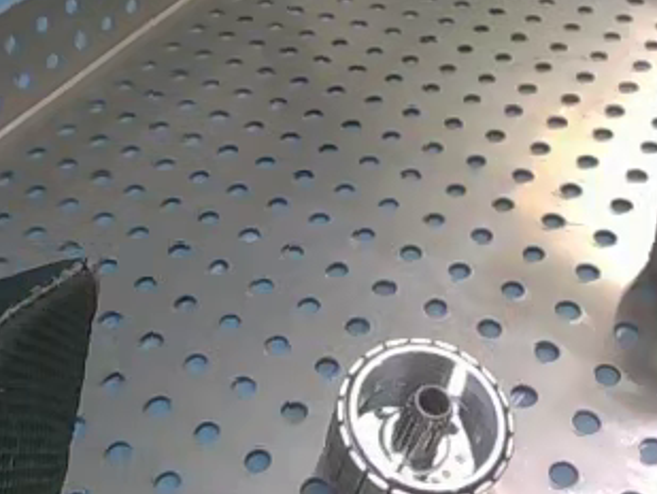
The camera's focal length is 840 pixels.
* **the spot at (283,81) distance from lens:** 0.308 metres
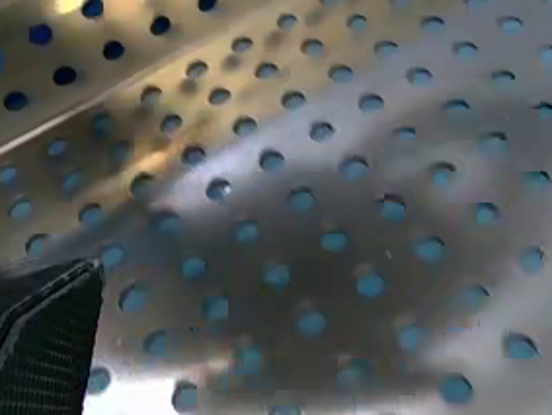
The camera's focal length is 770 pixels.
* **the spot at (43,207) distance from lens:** 0.200 metres
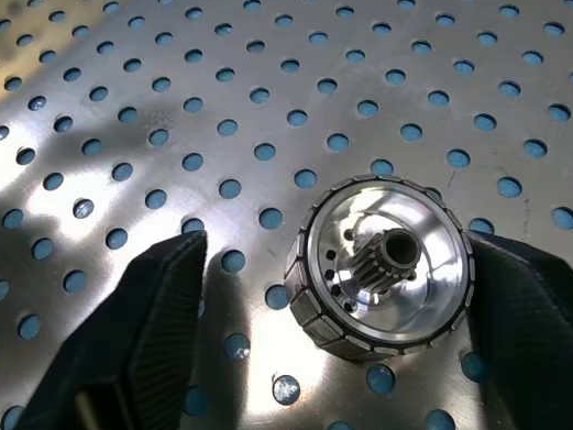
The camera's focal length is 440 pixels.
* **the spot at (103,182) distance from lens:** 0.126 metres
